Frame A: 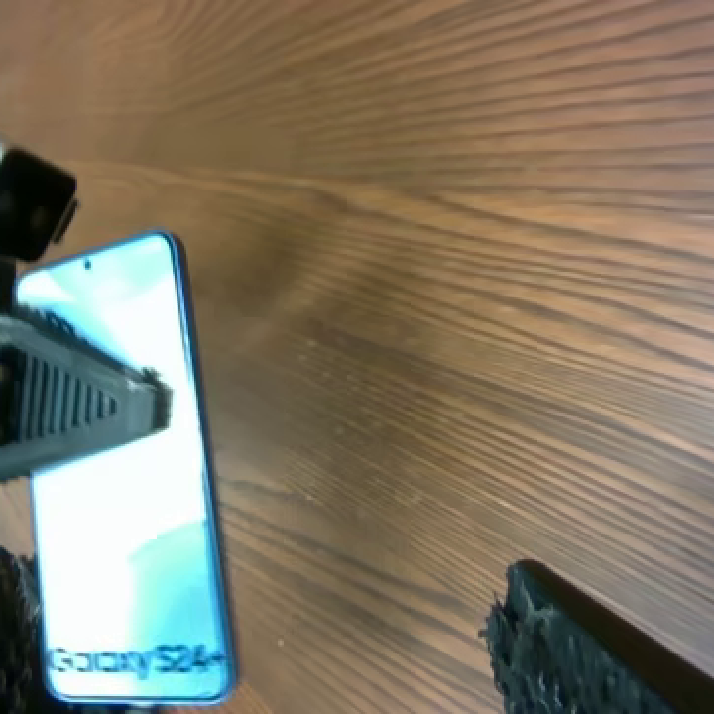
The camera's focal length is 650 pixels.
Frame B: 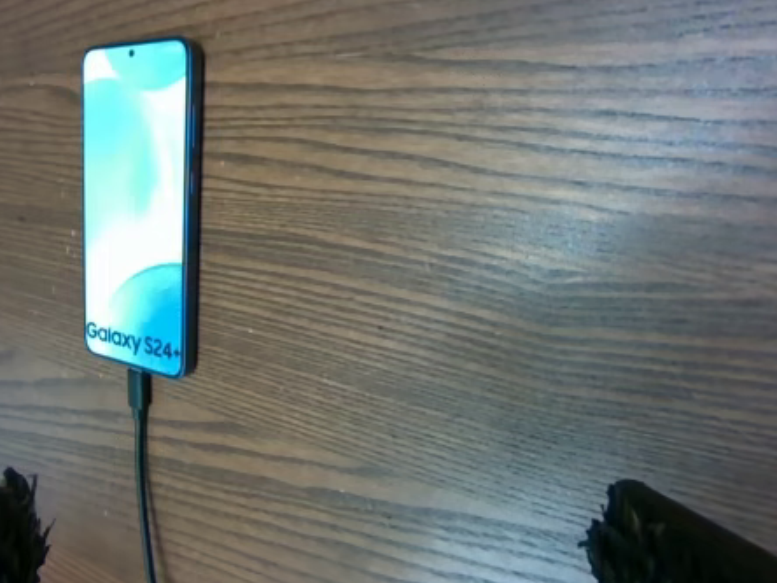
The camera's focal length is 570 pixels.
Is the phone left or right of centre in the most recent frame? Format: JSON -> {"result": "left"}
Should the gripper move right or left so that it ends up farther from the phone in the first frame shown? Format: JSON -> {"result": "right"}
